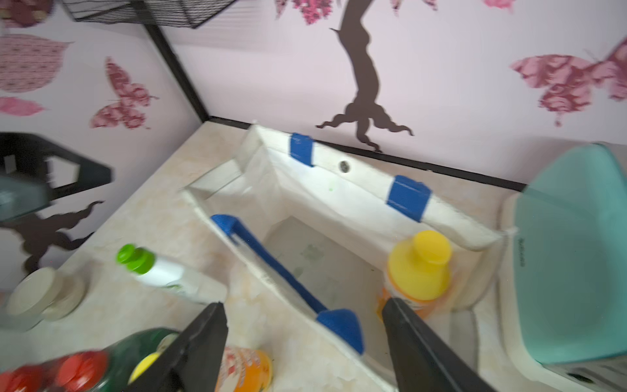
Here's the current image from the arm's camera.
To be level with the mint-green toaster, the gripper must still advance 11.7 centimeters.
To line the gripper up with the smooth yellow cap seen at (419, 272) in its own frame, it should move 10.0 centimeters to the right and 6.2 centimeters down.
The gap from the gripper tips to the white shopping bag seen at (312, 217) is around 33.5 centimeters.
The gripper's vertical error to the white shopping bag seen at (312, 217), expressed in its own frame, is 15.0 centimeters down.
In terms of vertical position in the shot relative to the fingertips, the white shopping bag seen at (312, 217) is further up.
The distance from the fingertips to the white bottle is 29.6 centimeters.
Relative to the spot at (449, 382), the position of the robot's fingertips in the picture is higher.
